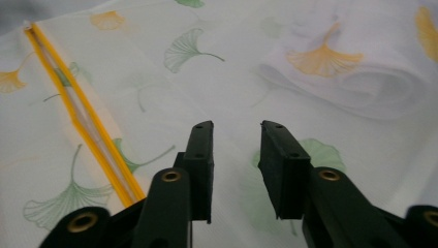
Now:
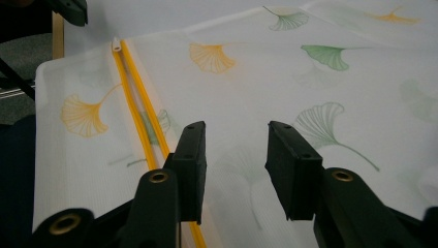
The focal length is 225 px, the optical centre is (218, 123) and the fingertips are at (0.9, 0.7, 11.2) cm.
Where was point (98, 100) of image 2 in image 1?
[16, 68]
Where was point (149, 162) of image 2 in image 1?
[63, 96]
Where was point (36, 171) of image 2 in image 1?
out of view
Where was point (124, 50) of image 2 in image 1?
[36, 30]
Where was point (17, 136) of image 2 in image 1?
out of view
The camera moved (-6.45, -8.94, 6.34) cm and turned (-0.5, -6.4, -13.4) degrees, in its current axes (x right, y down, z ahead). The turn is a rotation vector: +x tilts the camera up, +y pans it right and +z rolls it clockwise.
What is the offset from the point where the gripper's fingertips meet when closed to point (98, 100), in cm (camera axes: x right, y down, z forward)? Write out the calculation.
In image 1: (16, 68)
Lens distortion: small
With the camera's turn undone = (16, 68) rotated by (0.5, 6.4, 13.4) degrees = (73, 32)
Disparity in y = 32 - 100 = -68 px
Pixels from centre = 32 - 123 = -91 px
Depth = (focal length * move down - pixels from centre * move ahead) / disparity = (225 * (-8.94) - (-91) * 6.34) / (-68) = (-2011.5 - (-576.94)) / (-68) = -1434.56 / (-68) = 21.1 cm
Right of the camera = (x - centre x) * depth / focal length = (98 - 218) * 21.1 / 225 = -11.3 cm
Down from the camera = (y - centre y) * depth / focal length = (100 - 123) * 21.1 / 225 = -2.2 cm
From the fingertips = (right, down, depth) - fingertips = (-11.3, -2.2, 21.1) - (0.9, 0.7, 11.2) = (-12.2, -2.9, 9.9) cm
Would closing now pinch that exact spot? no
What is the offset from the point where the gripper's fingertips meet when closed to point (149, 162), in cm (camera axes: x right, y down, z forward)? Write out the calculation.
In image 1: (63, 96)
Lens distortion: small
With the camera's turn undone = (63, 96) rotated by (0.5, 6.4, 13.4) degrees = (107, 66)
Disparity in y = 66 - 162 = -96 px
Pixels from centre = 66 - 123 = -57 px
Depth = (focal length * move down - pixels from centre * move ahead) / disparity = (225 * (-8.94) - (-57) * 6.34) / (-96) = (-2011.5 - (-361.38)) / (-96) = -1650.12 / (-96) = 17.2 cm
Right of the camera = (x - centre x) * depth / focal length = (149 - 218) * 17.2 / 225 = -5.3 cm
Down from the camera = (y - centre y) * depth / focal length = (162 - 123) * 17.2 / 225 = 3.0 cm
From the fingertips = (right, down, depth) - fingertips = (-5.3, 3.0, 17.2) - (0.9, 0.7, 11.2) = (-6.2, 2.3, 6.0) cm
Would closing now pinch that exact spot? no
